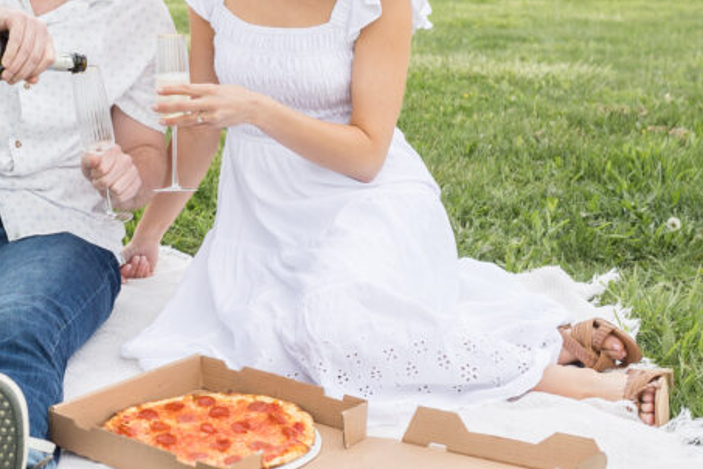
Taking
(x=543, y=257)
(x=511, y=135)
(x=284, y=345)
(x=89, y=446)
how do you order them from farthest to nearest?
1. (x=511, y=135)
2. (x=543, y=257)
3. (x=284, y=345)
4. (x=89, y=446)

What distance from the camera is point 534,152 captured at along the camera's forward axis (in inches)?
226

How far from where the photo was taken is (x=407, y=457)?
2901mm

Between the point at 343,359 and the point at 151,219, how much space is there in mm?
985

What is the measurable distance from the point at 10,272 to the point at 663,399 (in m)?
1.70

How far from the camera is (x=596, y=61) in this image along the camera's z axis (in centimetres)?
855

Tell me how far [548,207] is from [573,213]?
159 millimetres

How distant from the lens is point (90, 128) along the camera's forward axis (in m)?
3.25

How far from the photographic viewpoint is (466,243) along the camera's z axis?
15.5ft

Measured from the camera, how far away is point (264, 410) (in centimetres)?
303

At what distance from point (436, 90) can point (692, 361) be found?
12.5 feet

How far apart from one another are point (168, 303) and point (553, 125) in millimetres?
3031

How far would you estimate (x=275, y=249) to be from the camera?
142 inches

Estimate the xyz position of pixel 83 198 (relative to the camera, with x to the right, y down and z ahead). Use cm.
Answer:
(-78, -10, 353)

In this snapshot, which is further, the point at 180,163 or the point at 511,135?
the point at 511,135

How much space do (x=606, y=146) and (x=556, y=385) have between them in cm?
254

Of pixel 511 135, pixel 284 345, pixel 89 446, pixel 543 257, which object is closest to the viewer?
pixel 89 446

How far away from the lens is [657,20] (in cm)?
1162

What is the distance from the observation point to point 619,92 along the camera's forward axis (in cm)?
708

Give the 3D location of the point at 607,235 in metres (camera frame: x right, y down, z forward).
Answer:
(0.94, 0.00, 4.73)

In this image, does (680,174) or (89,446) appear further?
(680,174)

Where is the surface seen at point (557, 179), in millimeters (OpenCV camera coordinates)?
(863, -239, 5357)

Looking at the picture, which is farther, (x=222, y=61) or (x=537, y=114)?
(x=537, y=114)
